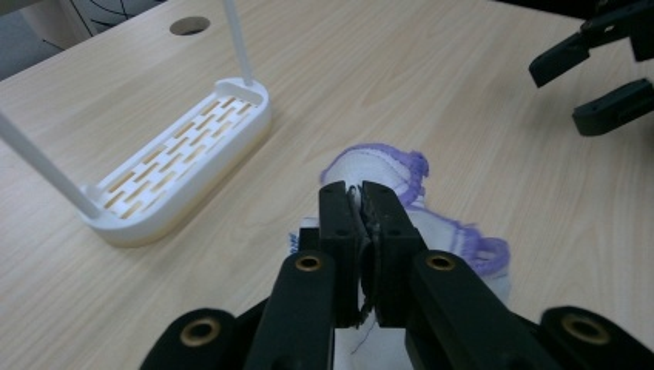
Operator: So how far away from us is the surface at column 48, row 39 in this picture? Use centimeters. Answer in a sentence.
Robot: The distance from the camera to the surface at column 48, row 39 is 159.0 cm.
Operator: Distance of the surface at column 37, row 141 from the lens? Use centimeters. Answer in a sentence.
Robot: The surface at column 37, row 141 is at a depth of 28.9 cm.
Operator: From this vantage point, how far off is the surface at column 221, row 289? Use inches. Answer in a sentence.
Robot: The z-distance from the camera to the surface at column 221, row 289 is 8.0 in.
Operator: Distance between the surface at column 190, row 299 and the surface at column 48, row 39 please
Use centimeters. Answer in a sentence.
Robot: A string stretched from the surface at column 190, row 299 to the surface at column 48, row 39 would measure 202.1 cm.
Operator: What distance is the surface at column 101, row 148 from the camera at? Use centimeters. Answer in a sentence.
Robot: The surface at column 101, row 148 is at a depth of 28.1 cm.
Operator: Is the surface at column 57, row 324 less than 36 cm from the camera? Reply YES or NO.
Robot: YES
